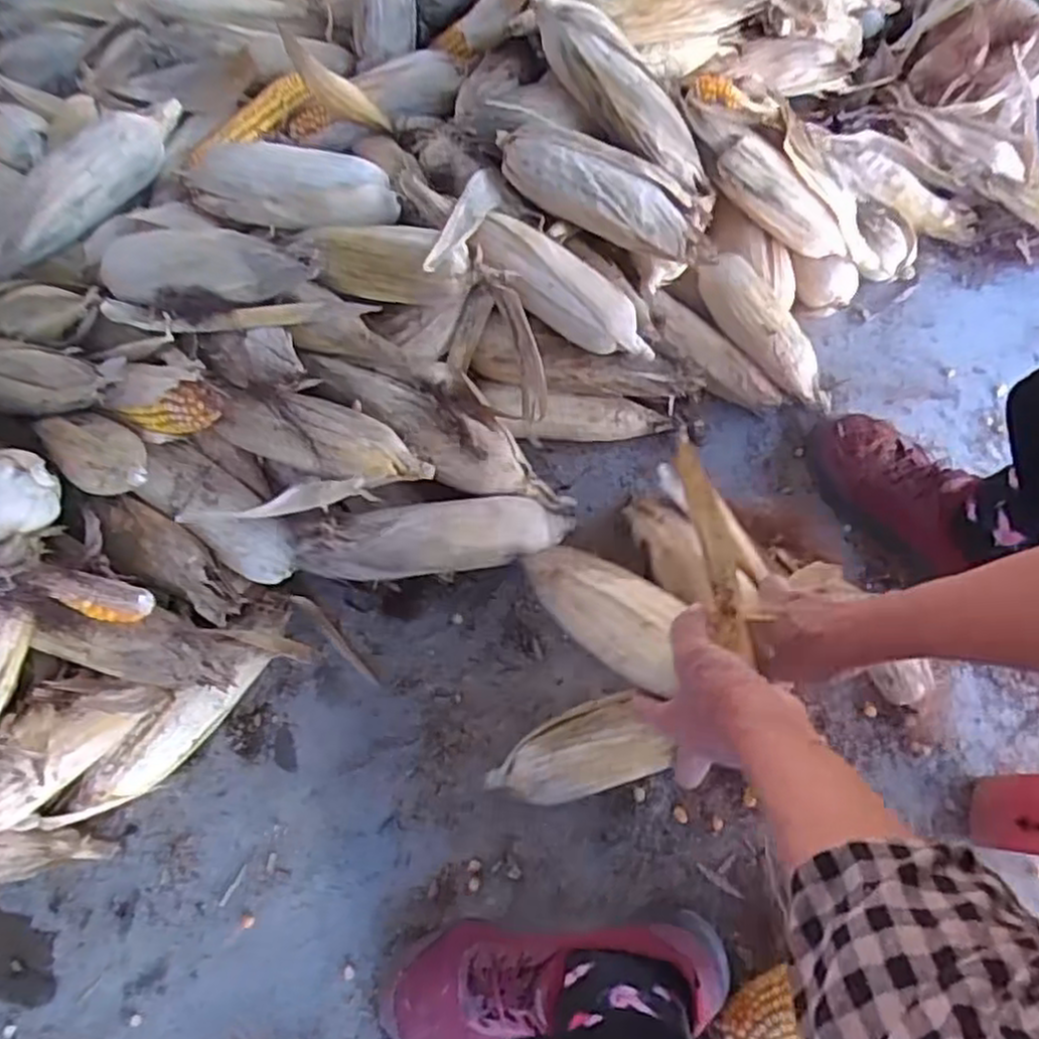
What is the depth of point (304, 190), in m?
0.641
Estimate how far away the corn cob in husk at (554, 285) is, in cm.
67.2
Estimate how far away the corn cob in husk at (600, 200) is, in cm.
68.4
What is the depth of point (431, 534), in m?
0.639
